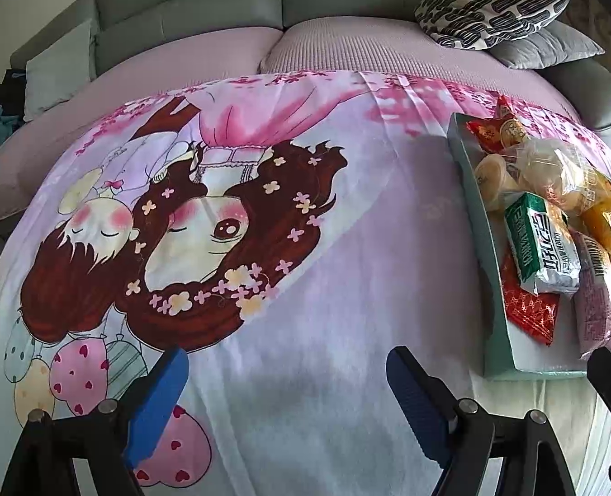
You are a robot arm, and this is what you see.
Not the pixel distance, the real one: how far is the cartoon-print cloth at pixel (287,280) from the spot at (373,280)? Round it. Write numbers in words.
five centimetres
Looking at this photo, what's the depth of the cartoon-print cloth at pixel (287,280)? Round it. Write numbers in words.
sixteen centimetres
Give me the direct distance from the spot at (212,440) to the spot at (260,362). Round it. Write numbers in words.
five centimetres
